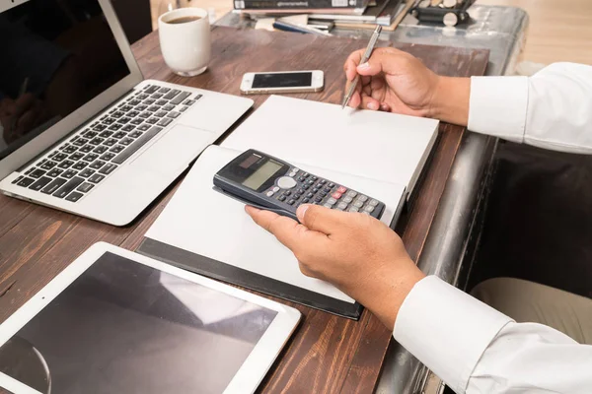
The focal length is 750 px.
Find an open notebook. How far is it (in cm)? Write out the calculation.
Position in the image: (313, 150)
Edges: (162, 259), (434, 120)
Size in the image = √((434 - 162)² + (259 - 120)²) = 305 px
Physical size ≈ 32.5 cm
Depth = focal length × physical size / size in the image = 750 × 32.5 / 305 = 79.9 cm
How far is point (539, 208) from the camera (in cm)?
133.2
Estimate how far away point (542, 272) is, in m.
1.229
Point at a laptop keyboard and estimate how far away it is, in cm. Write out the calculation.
Position in the image: (107, 144)
Edges: (32, 189), (199, 95)
Size in the image = √((199 - 32)² + (189 - 95)²) = 192 px
Physical size ≈ 22.5 cm
Depth = focal length × physical size / size in the image = 750 × 22.5 / 192 = 87.9 cm
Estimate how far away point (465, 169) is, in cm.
87.6
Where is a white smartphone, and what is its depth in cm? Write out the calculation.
Position in the image: (282, 82)
Edges: (241, 84), (324, 80)
Size in the image = √((324 - 241)² + (84 - 80)²) = 83 px
Physical size ≈ 11.2 cm
Depth = focal length × physical size / size in the image = 750 × 11.2 / 83 = 101.2 cm
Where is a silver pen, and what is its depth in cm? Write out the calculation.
Position in the image: (362, 62)
Edges: (342, 108), (380, 26)
Size in the image = √((380 - 342)² + (108 - 26)²) = 90 px
Physical size ≈ 11.6 cm
Depth = focal length × physical size / size in the image = 750 × 11.6 / 90 = 96.7 cm
